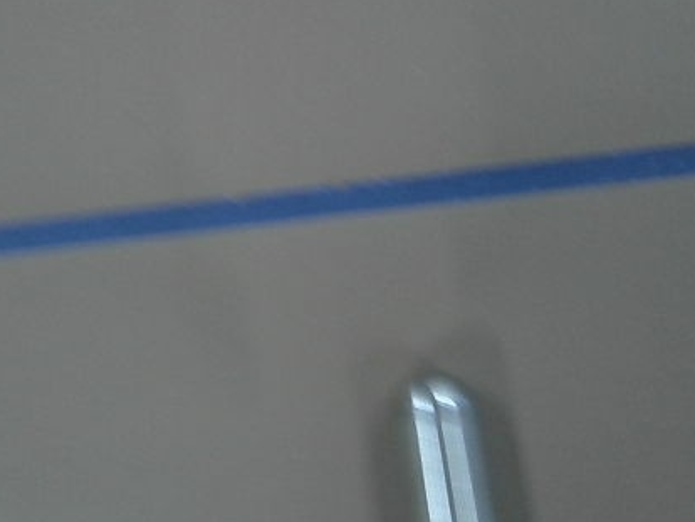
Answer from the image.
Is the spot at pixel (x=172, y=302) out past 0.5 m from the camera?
no
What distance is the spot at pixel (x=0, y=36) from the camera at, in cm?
Approximately 30.4 cm.
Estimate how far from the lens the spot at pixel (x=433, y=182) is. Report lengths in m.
Somewhere near 0.300 m.
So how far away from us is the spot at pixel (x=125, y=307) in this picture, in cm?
Roughly 30.1 cm from the viewpoint.
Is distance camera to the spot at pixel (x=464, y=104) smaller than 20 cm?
no
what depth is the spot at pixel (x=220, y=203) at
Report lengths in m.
It's 0.300 m away.
